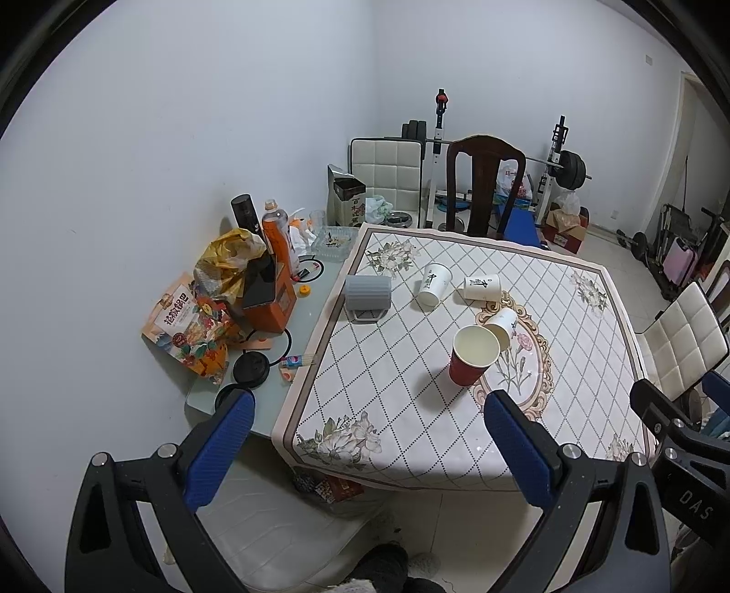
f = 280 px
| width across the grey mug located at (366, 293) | 10.2 centimeters |
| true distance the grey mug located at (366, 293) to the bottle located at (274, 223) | 28.4 centimeters |
